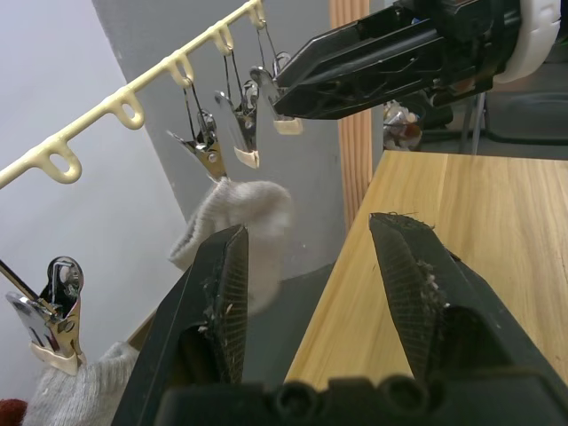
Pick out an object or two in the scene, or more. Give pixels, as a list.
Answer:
- clipped grey sock (256, 201)

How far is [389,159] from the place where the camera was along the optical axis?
550 millimetres

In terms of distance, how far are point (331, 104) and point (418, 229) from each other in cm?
7.9

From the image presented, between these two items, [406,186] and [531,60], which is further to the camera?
[406,186]

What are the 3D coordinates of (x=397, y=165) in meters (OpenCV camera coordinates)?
(0.168, -0.067, 0.533)

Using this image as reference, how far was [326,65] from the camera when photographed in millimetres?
141

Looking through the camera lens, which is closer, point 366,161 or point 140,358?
point 140,358

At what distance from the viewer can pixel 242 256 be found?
9.2 centimetres

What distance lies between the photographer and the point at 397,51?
0.133m

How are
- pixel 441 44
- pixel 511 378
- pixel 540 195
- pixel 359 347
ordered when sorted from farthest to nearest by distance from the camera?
pixel 540 195 → pixel 359 347 → pixel 441 44 → pixel 511 378

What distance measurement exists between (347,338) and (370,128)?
27.4 centimetres

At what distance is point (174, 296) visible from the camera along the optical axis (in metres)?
0.070

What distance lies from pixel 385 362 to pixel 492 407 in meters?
0.269

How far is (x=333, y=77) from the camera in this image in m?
0.137

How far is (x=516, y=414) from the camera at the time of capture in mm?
50

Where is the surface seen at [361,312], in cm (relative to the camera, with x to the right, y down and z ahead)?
(7.2, 9.9, 33.4)

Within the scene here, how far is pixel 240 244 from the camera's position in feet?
0.295
